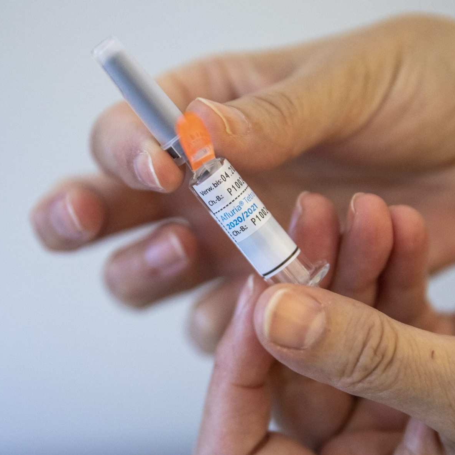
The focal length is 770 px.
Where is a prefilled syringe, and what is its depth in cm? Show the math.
Position in the image: (211, 174)
Endpoints: (101, 42), (304, 284)
Size in the image = sqrt((304 - 101)**2 + (284 - 42)**2) = 316 px
Actual size ~ 7.6 cm
Depth = focal length * actual size / size in the image = 770 * 7.6 / 316 = 18.5 cm
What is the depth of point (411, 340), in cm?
17.7
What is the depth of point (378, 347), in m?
0.17
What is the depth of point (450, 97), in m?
0.28
